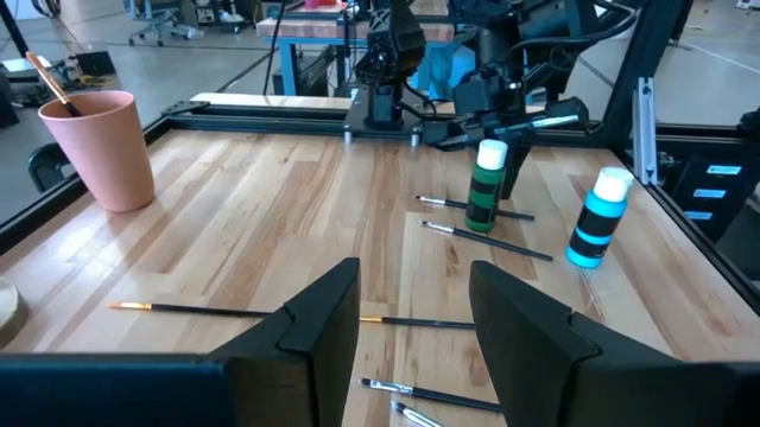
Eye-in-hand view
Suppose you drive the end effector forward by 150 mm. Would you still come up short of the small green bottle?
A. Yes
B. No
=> A
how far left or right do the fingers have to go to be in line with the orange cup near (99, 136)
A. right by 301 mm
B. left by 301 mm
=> B
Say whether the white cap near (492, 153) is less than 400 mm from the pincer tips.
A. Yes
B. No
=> A
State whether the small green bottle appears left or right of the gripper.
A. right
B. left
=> A
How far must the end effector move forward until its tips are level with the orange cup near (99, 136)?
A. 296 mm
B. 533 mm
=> A
